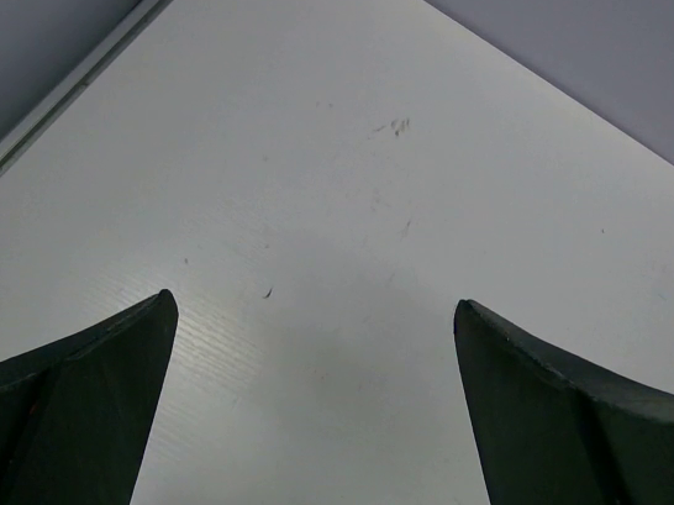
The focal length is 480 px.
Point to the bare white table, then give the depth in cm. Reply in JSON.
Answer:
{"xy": [348, 200], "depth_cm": 43.6}

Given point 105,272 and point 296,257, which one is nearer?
point 105,272

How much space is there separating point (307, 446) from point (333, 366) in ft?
0.207

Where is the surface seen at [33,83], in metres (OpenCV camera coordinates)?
(-0.260, -0.145, 0.408)

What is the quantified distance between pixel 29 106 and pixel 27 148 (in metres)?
0.066

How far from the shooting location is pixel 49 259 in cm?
35.4

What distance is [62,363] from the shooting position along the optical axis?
90 mm

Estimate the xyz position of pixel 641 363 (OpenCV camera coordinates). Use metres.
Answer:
(0.297, 0.108, 0.468)

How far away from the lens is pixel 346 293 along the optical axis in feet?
1.342

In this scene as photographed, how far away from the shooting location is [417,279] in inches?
16.98

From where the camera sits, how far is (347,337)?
0.397 m

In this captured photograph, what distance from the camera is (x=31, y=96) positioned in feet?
1.352

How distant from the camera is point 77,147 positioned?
38.5 cm

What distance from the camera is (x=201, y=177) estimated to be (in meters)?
0.405

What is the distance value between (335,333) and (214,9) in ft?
1.079

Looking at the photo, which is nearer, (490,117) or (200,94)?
(200,94)

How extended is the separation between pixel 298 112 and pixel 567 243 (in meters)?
0.298

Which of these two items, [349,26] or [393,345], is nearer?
[393,345]
